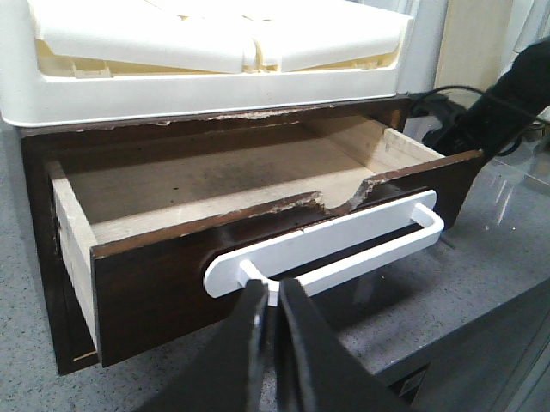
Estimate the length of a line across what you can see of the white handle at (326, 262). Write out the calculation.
Actual span ≈ 3.9 cm
Opposite edges: (315, 225), (334, 285)
Span in the image = √((334 - 315)² + (285 - 225)²) = 63 px
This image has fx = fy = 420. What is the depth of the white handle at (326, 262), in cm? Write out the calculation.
Depth = focal length × actual span / span in the image = 420 × 3.9 / 63 = 26.0 cm
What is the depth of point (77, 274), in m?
0.242
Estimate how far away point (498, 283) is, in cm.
51.7
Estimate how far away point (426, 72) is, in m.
1.121
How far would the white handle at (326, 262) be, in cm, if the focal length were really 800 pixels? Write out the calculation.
Depth = focal length × actual span / span in the image = 800 × 3.9 / 63 = 49.5 cm
